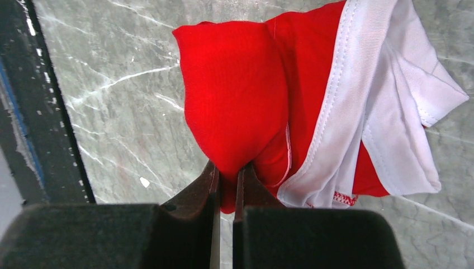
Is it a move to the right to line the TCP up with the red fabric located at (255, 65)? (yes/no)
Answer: yes
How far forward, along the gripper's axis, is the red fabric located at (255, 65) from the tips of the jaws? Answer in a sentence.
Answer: The approach-axis offset between the TCP and the red fabric located at (255, 65) is 7 mm.
